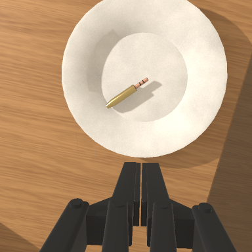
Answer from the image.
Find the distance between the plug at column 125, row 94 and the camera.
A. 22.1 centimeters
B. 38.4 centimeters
A
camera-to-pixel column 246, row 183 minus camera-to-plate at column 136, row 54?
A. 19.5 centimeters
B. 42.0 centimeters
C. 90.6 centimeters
C
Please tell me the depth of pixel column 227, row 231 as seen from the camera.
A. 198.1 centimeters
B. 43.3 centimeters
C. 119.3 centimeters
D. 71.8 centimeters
C
